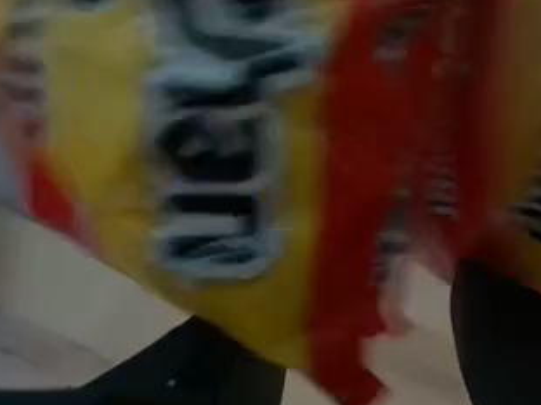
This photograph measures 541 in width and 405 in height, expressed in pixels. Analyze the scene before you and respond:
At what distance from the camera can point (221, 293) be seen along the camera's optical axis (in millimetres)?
74

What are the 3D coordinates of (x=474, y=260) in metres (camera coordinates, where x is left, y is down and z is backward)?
(-0.035, 0.010, -0.094)

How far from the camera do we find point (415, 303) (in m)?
0.175

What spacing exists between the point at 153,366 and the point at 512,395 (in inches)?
1.94

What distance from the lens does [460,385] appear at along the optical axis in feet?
0.618

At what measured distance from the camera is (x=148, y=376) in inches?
2.50

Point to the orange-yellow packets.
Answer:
(200,130)

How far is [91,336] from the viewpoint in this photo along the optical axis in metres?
0.240

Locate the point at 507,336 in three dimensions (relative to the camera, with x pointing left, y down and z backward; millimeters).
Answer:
(-34, 19, -78)

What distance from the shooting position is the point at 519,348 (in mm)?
74

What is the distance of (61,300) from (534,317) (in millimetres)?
199

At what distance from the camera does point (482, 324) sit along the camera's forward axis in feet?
0.281

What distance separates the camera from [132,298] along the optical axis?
0.719 feet
